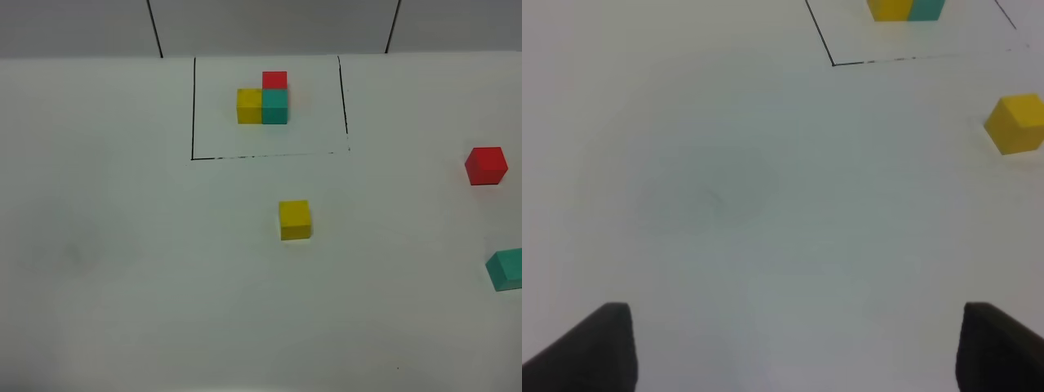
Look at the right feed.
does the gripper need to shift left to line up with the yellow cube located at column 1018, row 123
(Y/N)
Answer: N
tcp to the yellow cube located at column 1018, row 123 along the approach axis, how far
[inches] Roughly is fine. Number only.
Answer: 13
